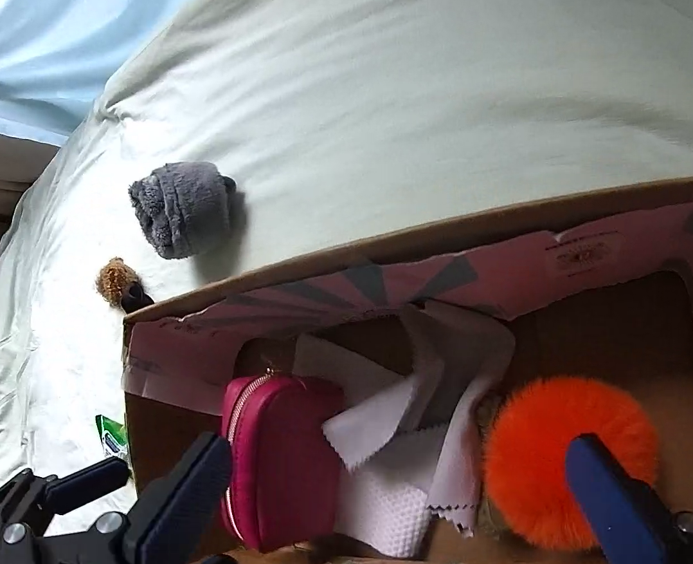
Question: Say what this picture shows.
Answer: An open cardboard box holding a pink zippered pouch, pale cloths and a fluffy orange ball sits on a light sheet, with gripper fingers reaching in from the bottom.

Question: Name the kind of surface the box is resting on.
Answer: A pale, wrinkled fabric sheet

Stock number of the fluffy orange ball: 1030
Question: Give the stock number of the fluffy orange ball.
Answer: The stock number of the fluffy orange ball is 1030.

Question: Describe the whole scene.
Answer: A cardboard box with a torn pink-printed top holds a bright pink zippered pouch, some pale cloths with zigzag edges and a fluffy orange ball. Outside it, on a light wrinkled sheet, are a rolled grey fuzzy cloth, a small brown bristly object with a dark end, and part of a green packet. Dark gripper fingers with blue pads are visible along the bottom of the view.

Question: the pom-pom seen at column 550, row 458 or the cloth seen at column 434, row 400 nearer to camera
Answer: The pom-pom.

